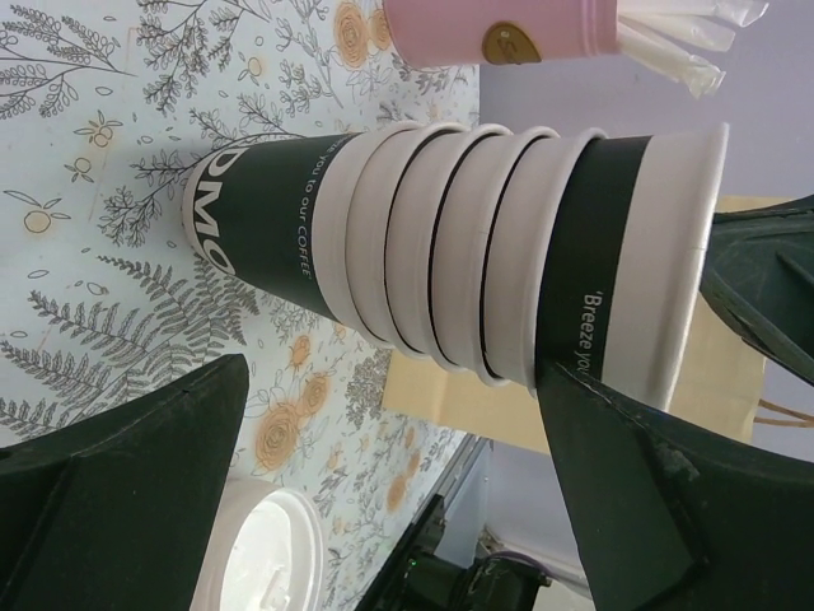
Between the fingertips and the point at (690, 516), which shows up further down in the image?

The point at (690, 516) is further down in the image.

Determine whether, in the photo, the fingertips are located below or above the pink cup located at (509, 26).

The fingertips appear below the pink cup located at (509, 26) in the photo.

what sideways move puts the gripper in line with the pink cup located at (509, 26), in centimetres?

7.4 cm to the right.

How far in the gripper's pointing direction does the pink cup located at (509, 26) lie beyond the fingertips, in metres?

About 0.271 m, forward only.

